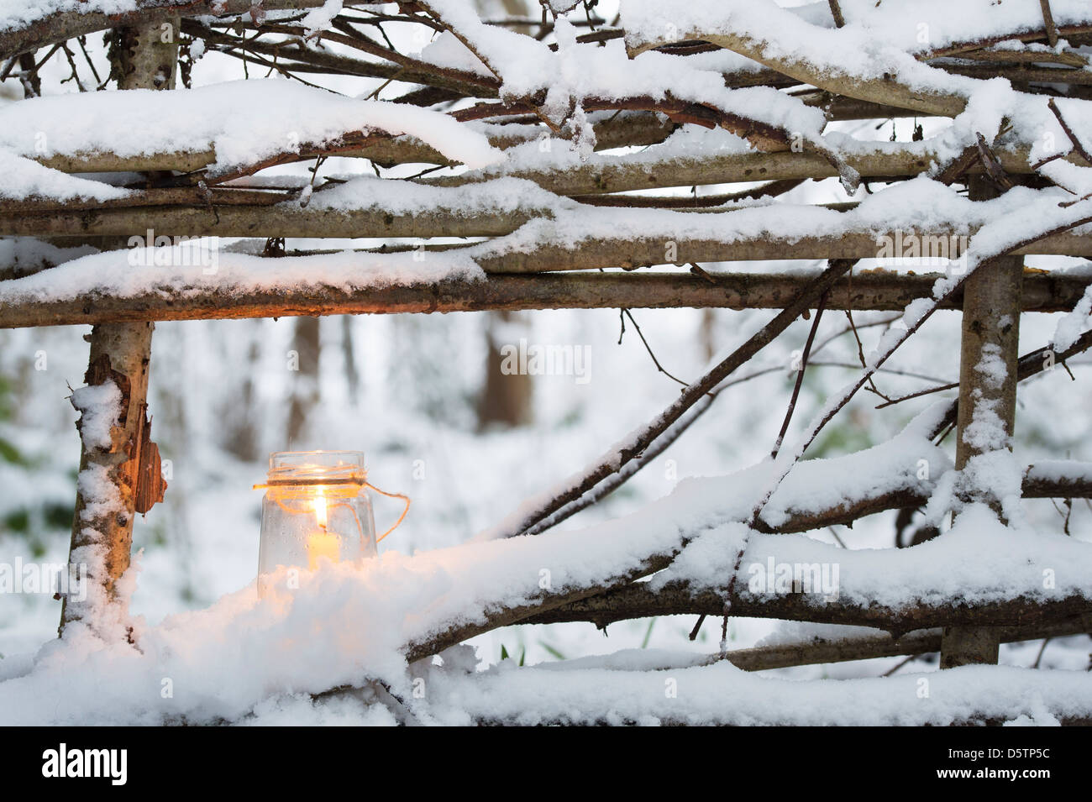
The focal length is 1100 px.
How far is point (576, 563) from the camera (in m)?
0.741
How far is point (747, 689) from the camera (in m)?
0.712
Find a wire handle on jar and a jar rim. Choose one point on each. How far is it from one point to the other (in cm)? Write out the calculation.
Wire handle on jar: pixel (342, 481), depth ≈ 81.2 cm
Jar rim: pixel (316, 463), depth ≈ 82.0 cm
Difference across the image ≈ 2.5 cm
Depth difference = 82.0 - 81.2 = 0.8 cm
Distance = √(difference across the image² + depth difference²) = √(2.5² + 0.8²) = 2.6 cm
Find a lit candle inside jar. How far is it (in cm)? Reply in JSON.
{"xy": [321, 537], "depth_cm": 82.6}
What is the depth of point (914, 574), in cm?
74.9
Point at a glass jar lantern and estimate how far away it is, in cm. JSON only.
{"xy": [317, 512], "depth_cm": 82.2}
